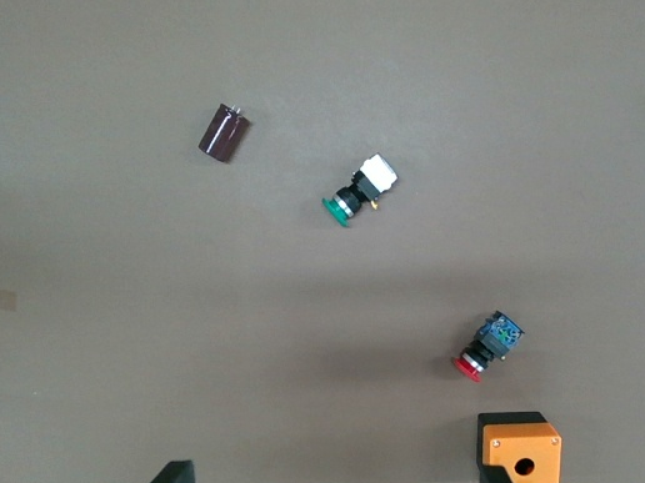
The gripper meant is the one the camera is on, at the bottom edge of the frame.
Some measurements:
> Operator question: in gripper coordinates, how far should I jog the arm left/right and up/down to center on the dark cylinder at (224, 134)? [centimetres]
left by 13.6 centimetres, then up by 18.8 centimetres
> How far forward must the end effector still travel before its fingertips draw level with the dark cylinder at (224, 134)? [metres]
about 0.348 metres
